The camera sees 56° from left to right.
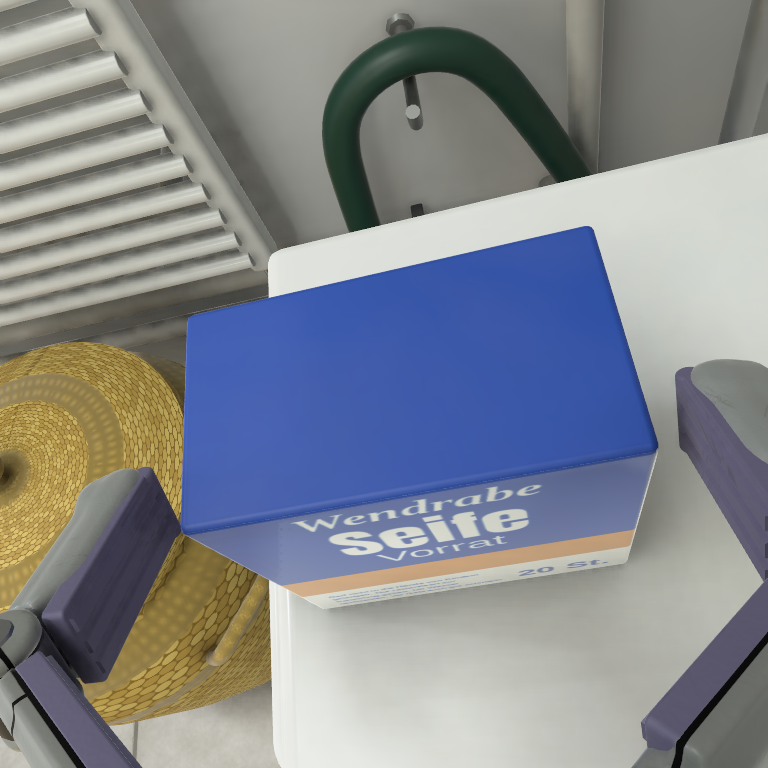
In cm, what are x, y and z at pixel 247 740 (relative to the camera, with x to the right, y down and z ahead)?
(-18.9, 49.4, 99.7)

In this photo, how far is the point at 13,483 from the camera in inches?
25.21

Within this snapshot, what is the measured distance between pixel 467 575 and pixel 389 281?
0.077m

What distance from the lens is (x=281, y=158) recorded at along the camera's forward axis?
0.794m

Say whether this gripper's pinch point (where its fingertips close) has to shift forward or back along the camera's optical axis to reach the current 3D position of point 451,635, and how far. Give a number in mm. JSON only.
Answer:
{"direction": "forward", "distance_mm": 52}

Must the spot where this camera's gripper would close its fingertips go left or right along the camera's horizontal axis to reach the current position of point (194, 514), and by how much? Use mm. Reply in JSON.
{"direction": "left", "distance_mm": 37}

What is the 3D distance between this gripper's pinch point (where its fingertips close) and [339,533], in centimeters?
2.0

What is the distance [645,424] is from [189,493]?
0.077m

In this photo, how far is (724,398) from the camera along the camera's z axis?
10.5 centimetres

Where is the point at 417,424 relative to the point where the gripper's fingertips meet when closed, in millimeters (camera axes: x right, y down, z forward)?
(1, -5, -8)

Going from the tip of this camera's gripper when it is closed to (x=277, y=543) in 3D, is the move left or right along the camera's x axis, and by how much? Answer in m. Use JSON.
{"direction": "left", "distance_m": 0.024}

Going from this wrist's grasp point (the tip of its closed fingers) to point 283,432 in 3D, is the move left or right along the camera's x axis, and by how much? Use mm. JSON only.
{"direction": "left", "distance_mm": 22}

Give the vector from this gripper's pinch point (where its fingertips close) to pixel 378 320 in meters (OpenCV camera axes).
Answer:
(-0.005, -0.024, 0.003)

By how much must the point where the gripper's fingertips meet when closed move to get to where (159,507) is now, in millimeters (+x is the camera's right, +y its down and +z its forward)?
(-45, 10, 2)

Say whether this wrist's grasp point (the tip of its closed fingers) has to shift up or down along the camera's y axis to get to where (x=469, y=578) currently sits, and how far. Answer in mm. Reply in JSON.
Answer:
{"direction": "down", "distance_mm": 35}

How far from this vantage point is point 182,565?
0.650 m

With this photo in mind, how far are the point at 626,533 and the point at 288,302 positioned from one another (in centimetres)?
8.5

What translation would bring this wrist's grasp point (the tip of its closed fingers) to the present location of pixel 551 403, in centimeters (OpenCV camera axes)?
(2.3, -0.9, -1.2)

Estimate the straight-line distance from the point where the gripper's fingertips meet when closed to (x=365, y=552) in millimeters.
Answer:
28

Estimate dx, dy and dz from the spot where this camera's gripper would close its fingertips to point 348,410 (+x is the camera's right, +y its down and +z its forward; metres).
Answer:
(-0.010, -0.008, -0.004)
